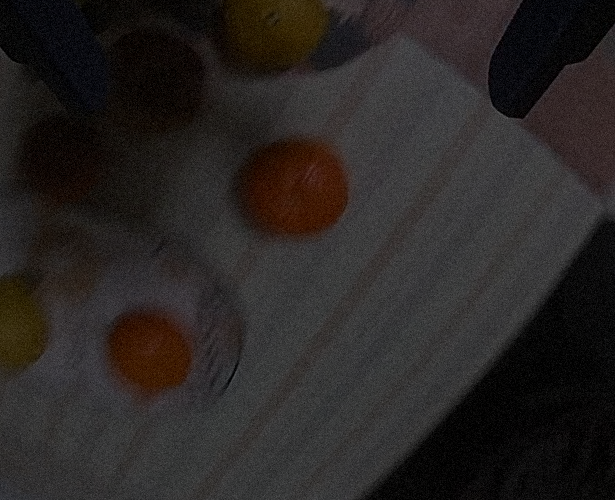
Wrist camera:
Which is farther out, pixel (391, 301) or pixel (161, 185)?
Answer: Pixel (391, 301)
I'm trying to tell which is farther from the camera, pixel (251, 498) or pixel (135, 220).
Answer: Pixel (251, 498)
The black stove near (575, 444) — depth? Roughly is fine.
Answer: 0.41 metres
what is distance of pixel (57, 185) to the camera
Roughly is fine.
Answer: 0.25 metres
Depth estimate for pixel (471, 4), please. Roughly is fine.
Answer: 0.27 metres
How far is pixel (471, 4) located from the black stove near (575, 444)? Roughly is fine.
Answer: 0.42 metres
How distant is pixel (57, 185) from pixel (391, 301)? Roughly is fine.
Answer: 0.24 metres
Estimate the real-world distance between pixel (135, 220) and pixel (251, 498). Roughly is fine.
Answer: 0.30 metres
